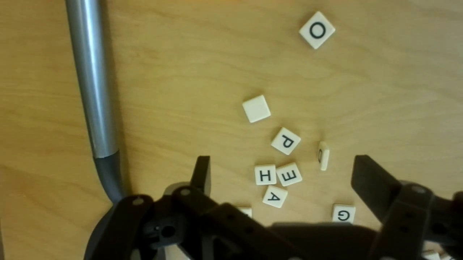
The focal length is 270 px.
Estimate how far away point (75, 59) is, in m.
0.194
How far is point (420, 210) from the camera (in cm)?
9.4
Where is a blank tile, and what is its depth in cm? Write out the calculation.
Location: (254, 105)
Opposite edges: (246, 113), (267, 104)
Span in the image = √((267 - 246)² + (113 - 104)²) = 23 px
Actual span ≈ 1.9 cm
Distance from the camera = focal length · actual span / span in the image = 270 · 1.9 / 23 = 22.3 cm
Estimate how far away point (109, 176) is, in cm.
22.6
